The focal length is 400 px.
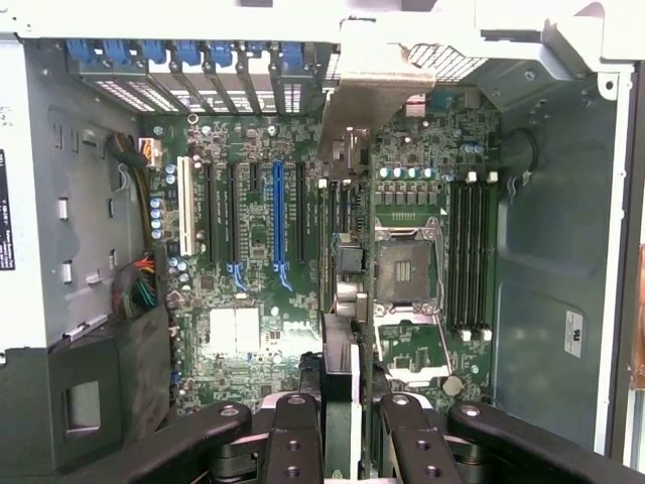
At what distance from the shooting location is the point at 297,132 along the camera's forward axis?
1.171 ft

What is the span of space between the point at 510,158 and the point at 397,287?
0.15m

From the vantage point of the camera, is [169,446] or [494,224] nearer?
[169,446]

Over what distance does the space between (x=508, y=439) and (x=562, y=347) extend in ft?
0.77

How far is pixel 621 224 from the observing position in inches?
9.04

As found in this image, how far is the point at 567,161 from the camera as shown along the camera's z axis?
0.27 meters

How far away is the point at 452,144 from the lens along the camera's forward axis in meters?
0.37

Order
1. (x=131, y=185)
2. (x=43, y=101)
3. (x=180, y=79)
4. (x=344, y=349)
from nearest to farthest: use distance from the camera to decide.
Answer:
(x=344, y=349)
(x=43, y=101)
(x=180, y=79)
(x=131, y=185)

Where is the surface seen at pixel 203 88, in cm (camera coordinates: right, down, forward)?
(-8.3, -11.1, 27.7)

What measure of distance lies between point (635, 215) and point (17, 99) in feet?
1.14

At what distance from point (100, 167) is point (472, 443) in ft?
0.95

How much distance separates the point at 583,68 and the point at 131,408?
1.159 ft

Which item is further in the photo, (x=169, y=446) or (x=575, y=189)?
(x=575, y=189)

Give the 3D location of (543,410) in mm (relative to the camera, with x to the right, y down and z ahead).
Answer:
(171, 126, 302)

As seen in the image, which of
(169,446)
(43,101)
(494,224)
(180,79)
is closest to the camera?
(169,446)

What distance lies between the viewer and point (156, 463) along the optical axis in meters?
0.08

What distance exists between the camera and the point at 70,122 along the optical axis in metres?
0.24

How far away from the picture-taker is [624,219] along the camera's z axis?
9.03 inches

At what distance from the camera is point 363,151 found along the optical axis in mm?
134

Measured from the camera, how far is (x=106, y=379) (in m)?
0.24

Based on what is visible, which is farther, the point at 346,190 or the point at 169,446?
the point at 346,190

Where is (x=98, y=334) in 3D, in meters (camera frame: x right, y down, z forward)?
(-0.143, 0.056, 0.253)

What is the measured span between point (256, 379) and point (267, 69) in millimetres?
271
